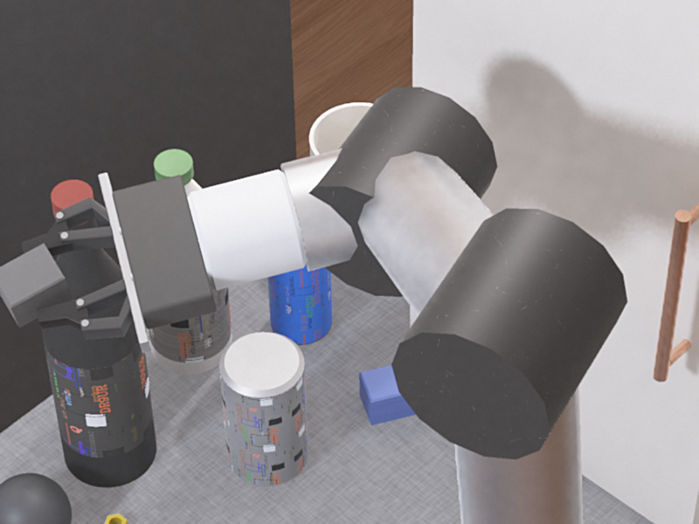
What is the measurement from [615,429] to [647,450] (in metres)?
0.031

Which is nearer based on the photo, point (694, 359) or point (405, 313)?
point (694, 359)

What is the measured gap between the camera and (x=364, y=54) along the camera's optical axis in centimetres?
342.7

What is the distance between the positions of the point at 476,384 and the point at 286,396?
0.535 m

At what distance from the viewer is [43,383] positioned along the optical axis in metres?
2.499

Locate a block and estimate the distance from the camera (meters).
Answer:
[32,285], 1.435 meters

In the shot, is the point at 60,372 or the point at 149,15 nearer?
the point at 60,372

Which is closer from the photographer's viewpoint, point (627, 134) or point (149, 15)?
point (627, 134)

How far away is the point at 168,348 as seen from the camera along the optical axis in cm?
186.2

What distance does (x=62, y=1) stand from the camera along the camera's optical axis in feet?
7.140

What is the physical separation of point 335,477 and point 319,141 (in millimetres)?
322

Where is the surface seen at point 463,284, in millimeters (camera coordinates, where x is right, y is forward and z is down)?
(62, 1211, 12)

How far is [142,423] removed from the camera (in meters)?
1.770

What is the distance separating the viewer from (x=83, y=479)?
1.803 meters

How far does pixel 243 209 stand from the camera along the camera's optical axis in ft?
4.704

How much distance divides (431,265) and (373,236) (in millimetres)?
115

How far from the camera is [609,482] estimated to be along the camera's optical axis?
5.838 ft

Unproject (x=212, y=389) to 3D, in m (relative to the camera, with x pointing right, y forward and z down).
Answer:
(-0.114, 1.870, 0.106)
